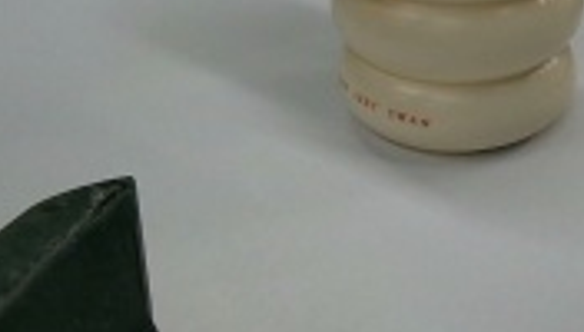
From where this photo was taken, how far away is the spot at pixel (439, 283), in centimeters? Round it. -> Maybe 23cm.
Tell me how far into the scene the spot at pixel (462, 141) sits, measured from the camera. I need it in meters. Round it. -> 0.28m from the camera.
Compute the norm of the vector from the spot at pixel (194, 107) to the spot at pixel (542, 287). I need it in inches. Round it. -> Around 7in, point to point.
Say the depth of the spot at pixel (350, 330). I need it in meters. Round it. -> The camera is 0.22m from the spot at pixel (350, 330).
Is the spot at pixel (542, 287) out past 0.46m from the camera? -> nope
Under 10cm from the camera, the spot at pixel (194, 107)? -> nope
